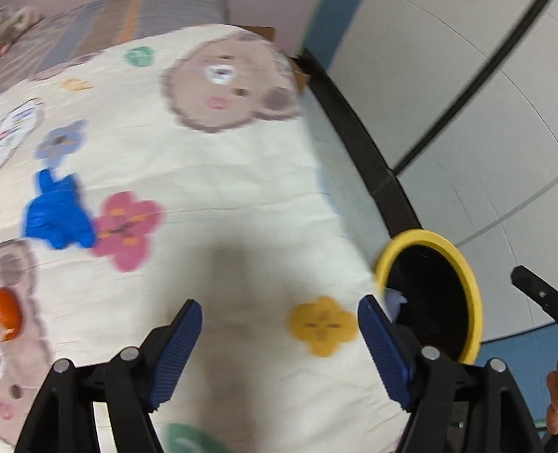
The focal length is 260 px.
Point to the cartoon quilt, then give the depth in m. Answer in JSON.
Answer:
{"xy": [195, 211], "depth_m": 0.240}

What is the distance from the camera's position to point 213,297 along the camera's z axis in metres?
0.212

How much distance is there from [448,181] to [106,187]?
937 millimetres

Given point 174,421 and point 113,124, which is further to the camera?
point 113,124

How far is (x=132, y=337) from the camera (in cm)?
17.6

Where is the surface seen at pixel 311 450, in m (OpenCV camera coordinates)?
(0.028, 0.191, 0.156)

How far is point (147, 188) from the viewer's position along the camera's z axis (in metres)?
0.235

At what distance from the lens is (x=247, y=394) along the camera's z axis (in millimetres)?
178

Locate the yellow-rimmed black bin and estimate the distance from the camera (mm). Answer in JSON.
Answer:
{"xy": [463, 274], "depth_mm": 389}

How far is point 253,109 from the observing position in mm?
306

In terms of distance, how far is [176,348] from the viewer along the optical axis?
83 mm

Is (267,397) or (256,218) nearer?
(267,397)

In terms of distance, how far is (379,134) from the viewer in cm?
102.8

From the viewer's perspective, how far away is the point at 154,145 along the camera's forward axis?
0.263m

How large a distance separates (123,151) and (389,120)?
1017 mm

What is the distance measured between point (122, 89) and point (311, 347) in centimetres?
41.4

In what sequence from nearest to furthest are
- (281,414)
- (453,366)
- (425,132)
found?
(453,366) < (281,414) < (425,132)

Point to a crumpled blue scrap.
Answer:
(55, 215)

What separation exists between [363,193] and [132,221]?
3.616 feet

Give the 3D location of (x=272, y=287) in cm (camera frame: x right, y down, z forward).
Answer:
(-0.6, 5.8, 23.8)
